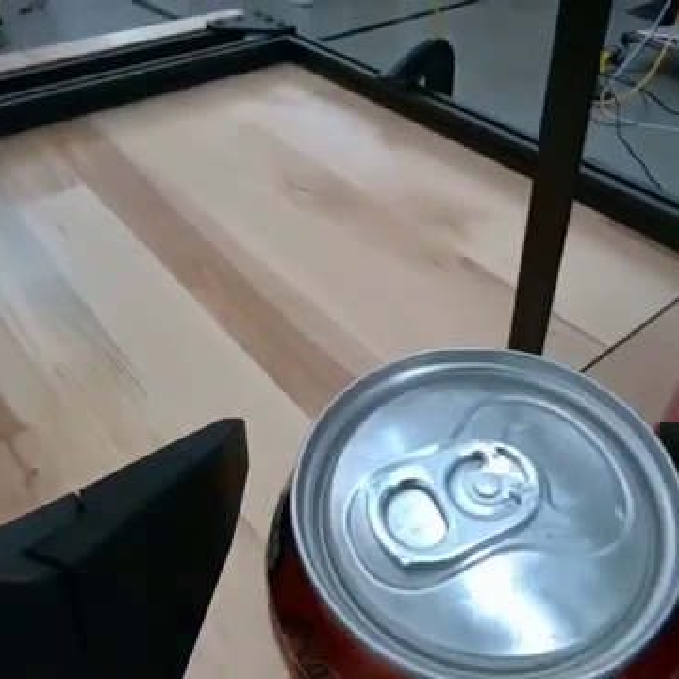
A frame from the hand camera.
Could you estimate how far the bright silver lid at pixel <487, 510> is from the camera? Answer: 8.6 cm
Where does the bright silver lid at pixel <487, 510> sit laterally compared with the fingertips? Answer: Right by 0.2 cm
